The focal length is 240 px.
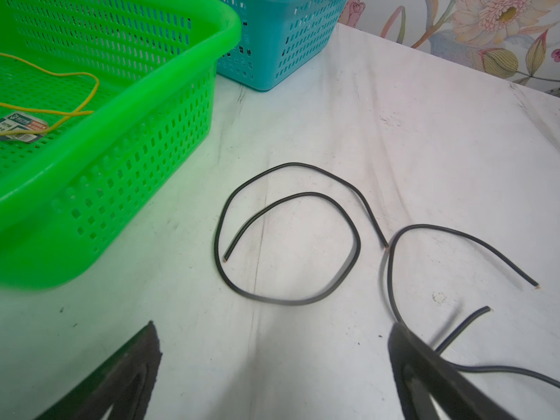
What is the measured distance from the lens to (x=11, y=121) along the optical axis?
0.215 metres

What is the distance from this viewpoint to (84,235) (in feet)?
0.425

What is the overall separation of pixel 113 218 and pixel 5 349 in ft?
0.269

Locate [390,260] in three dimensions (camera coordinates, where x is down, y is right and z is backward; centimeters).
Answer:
(3.5, 8.3, -18.1)

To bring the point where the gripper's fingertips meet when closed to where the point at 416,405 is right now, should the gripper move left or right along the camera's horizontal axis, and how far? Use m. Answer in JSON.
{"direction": "right", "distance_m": 0.048}

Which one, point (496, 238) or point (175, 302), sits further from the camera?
point (496, 238)

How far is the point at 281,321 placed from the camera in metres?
0.151

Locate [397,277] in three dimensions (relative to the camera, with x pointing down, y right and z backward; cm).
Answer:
(4.6, 8.6, -17.8)

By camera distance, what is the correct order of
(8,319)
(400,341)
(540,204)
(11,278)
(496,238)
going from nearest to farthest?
(400,341) → (11,278) → (8,319) → (496,238) → (540,204)

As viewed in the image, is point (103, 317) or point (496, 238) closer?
point (103, 317)

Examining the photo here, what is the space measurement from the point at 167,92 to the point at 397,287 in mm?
189

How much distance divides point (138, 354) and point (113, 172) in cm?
9.2

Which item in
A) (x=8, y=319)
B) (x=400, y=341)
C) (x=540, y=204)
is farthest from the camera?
(x=540, y=204)

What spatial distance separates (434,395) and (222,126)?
0.251m

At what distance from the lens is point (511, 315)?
17.1 cm

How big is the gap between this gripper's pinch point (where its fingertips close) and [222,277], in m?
0.075

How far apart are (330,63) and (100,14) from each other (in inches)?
11.73

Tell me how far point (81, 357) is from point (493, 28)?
2.313ft

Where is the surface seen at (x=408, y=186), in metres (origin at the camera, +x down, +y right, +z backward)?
(-0.022, 0.125, -0.234)

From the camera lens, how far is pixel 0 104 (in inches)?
8.60

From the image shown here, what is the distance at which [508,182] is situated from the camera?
0.835 ft

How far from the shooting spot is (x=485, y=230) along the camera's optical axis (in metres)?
0.213

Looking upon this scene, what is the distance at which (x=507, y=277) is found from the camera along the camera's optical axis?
189 mm

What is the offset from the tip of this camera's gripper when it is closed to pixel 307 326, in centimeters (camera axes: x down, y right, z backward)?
(2.0, 1.9, -5.5)

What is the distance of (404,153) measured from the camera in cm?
26.2

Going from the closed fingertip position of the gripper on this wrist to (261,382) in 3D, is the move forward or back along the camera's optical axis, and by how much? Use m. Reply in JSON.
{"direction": "forward", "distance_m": 0.036}

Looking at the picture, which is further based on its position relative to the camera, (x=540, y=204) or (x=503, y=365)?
(x=540, y=204)
